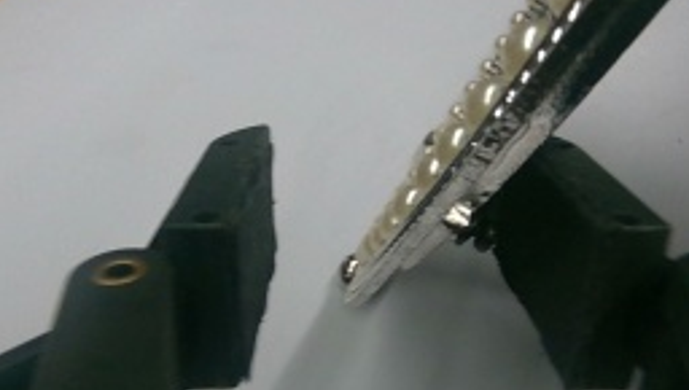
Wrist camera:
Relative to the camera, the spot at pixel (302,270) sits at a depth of 17.9 cm.
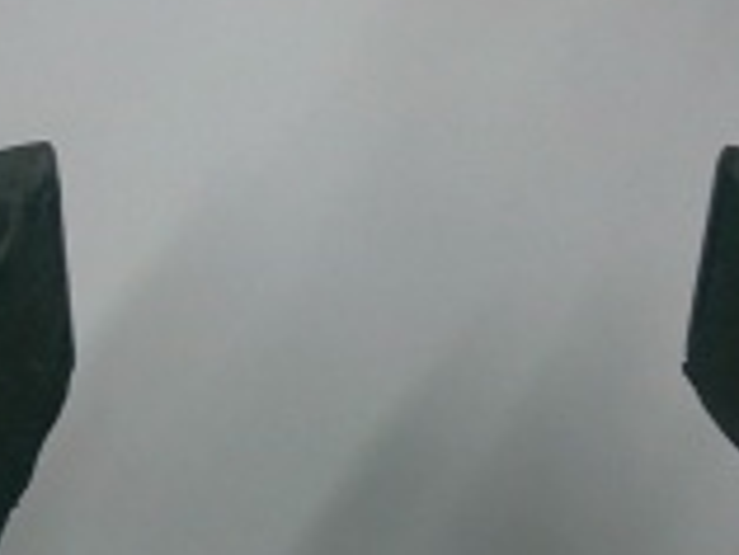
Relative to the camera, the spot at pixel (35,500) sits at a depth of 13.8 cm.
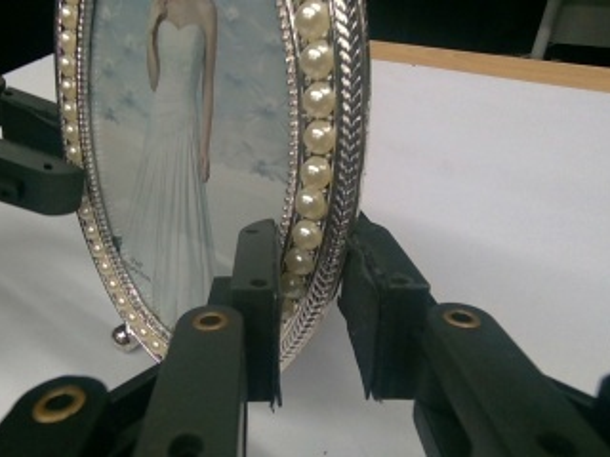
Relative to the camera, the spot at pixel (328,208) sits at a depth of 9.0 cm.
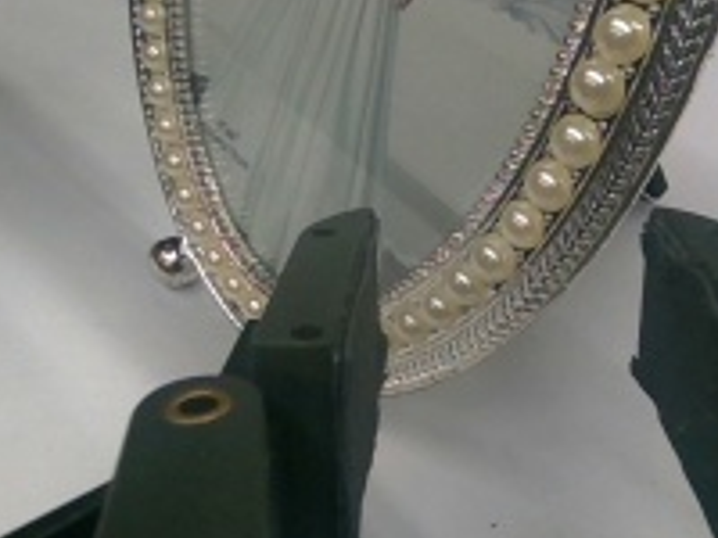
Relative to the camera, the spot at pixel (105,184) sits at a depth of 21.4 cm.
